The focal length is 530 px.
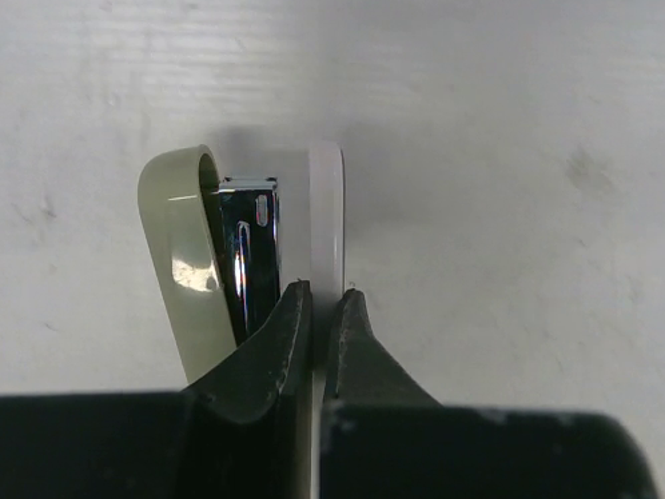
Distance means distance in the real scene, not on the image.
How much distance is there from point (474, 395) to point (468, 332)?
1.18 inches

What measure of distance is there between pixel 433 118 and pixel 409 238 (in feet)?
0.14

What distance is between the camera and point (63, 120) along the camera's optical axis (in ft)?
0.57

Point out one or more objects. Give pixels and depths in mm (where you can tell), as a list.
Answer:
- chrome metal bar (251,248): 136 mm
- thin white strip (327,214)
- cream outer shell (180,254): 134 mm

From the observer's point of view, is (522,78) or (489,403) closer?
(522,78)

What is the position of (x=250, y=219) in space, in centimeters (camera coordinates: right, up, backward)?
(-2.1, 0.8, -13.3)

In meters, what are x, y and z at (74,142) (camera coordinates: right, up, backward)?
(-0.087, 0.036, -0.177)

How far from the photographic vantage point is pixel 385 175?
0.18 meters

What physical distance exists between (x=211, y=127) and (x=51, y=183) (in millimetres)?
60

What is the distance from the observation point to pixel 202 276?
0.446 feet

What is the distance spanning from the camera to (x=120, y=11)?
0.16 m

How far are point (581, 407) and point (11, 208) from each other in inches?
9.32

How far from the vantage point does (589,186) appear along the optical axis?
18.7 centimetres

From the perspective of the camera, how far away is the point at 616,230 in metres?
0.19

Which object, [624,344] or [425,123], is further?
[624,344]

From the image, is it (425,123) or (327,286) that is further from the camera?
(425,123)

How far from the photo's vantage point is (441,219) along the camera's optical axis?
19.0cm

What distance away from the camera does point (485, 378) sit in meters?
0.21
